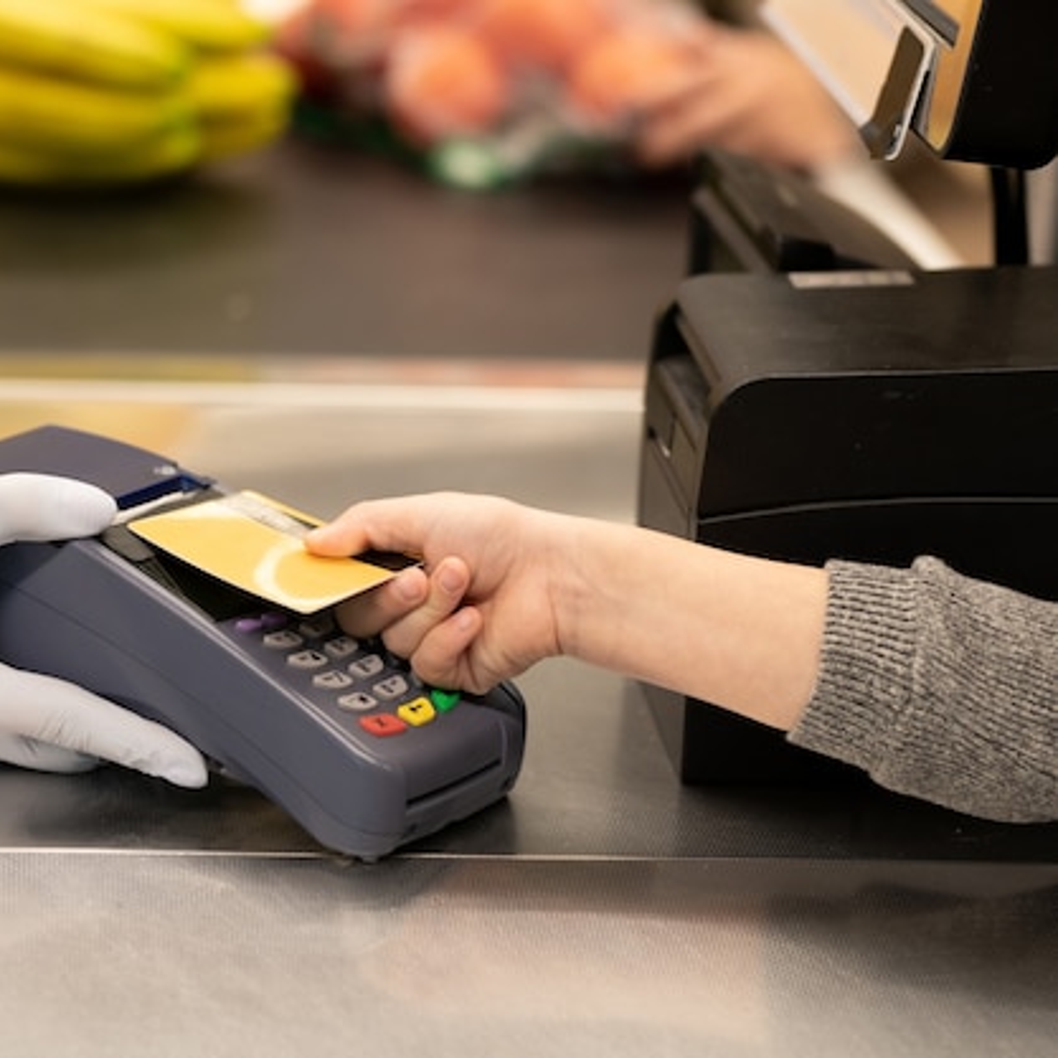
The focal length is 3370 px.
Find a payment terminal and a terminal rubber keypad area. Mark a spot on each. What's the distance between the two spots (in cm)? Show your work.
Payment terminal: pixel (239, 645), depth: about 104.2 cm
Terminal rubber keypad area: pixel (343, 673), depth: about 105.0 cm
Offset across the image: about 3.4 cm
Depth offset = 105.0 - 104.2 = 0.8 cm
Straight-line distance = sqrt(offset across the image^2 + depth offset^2) = sqrt(3.4^2 + 0.8^2) = 3.5 cm
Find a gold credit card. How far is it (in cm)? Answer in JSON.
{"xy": [260, 551], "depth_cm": 106.6}
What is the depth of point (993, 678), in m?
1.012
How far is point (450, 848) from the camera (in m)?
1.062
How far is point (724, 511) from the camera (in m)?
1.078
